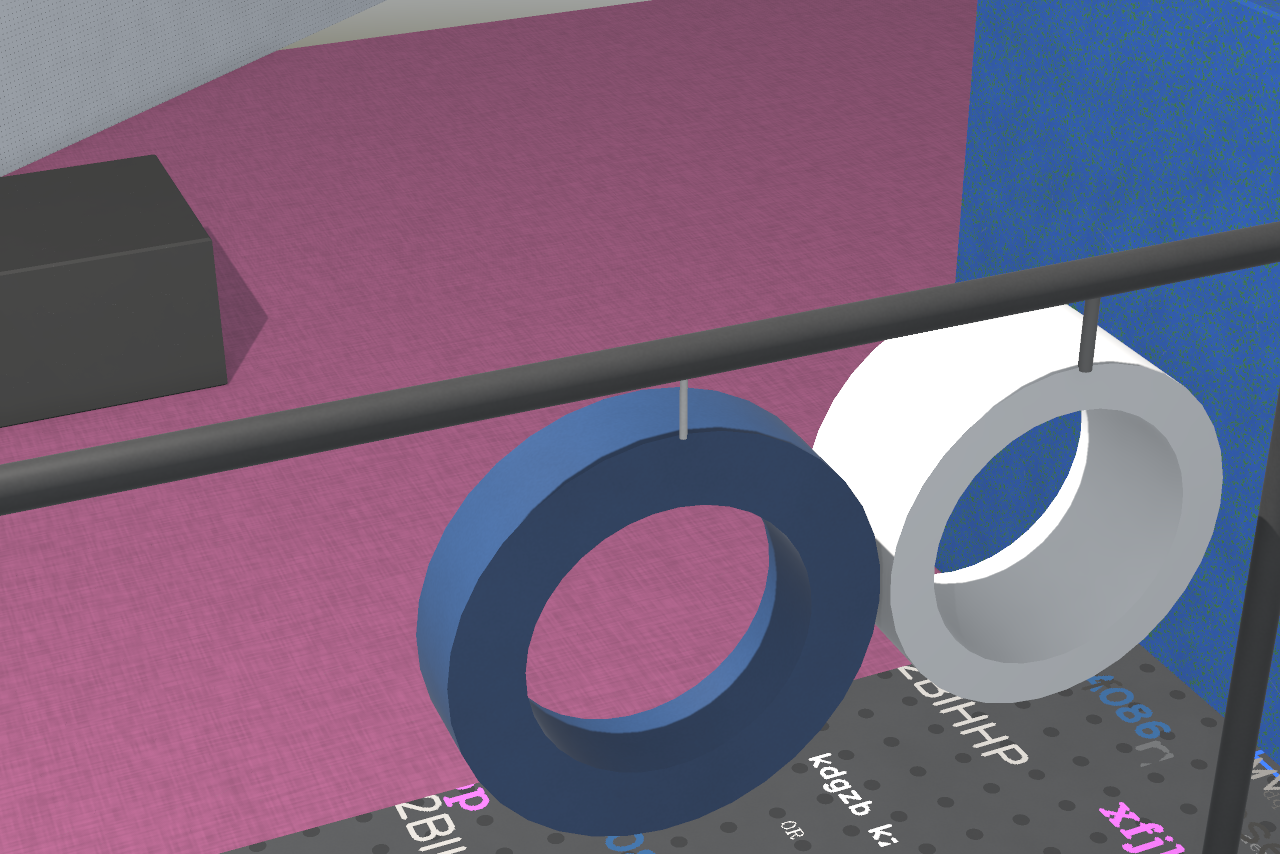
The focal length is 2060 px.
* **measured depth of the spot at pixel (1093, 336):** 0.51 meters
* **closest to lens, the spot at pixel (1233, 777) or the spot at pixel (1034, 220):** The spot at pixel (1233, 777)
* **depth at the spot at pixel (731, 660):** 0.54 meters
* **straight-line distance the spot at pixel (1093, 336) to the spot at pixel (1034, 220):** 1.87 meters
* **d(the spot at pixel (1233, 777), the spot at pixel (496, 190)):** 3.35 meters
